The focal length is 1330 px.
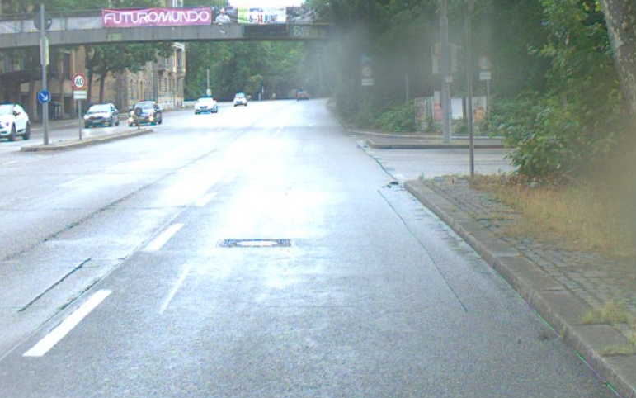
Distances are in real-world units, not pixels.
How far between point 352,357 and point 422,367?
435 millimetres

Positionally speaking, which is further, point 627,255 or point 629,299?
point 627,255

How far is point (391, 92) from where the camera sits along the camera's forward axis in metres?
64.3

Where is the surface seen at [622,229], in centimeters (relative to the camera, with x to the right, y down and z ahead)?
(312, 29, 1374)

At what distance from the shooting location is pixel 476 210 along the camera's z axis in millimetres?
16527

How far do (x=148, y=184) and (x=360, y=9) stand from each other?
38359mm

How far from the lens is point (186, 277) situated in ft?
38.9

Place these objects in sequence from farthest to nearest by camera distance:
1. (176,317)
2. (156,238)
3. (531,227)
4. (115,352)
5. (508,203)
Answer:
1. (508,203)
2. (156,238)
3. (531,227)
4. (176,317)
5. (115,352)

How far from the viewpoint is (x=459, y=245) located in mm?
14094

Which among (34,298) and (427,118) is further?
(427,118)

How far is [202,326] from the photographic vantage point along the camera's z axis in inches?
363

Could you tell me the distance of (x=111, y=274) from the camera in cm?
1220

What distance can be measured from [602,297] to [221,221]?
835 cm

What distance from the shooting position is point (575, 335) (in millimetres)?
8668

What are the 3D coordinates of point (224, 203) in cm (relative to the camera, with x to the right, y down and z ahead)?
(-140, 6, 2008)

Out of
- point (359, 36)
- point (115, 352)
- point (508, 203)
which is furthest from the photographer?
point (359, 36)

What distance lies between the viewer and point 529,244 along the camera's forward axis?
1279cm

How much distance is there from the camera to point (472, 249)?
13.5 metres

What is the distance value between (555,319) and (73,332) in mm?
3282

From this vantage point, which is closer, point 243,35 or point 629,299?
point 629,299

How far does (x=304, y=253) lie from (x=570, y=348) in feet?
17.4

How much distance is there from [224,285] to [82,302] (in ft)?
4.65

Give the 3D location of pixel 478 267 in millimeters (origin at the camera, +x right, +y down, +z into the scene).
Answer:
(1472, 588, 12276)
